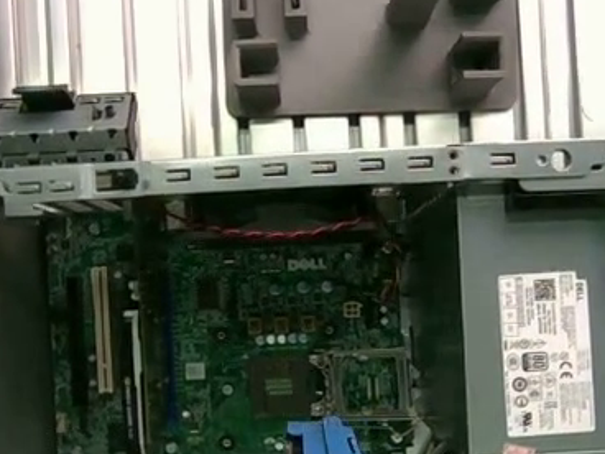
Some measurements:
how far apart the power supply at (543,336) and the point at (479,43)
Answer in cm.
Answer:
Approx. 21.7 cm
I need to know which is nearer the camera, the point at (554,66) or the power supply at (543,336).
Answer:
The power supply at (543,336)
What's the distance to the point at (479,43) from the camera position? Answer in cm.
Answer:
Approx. 44.1 cm
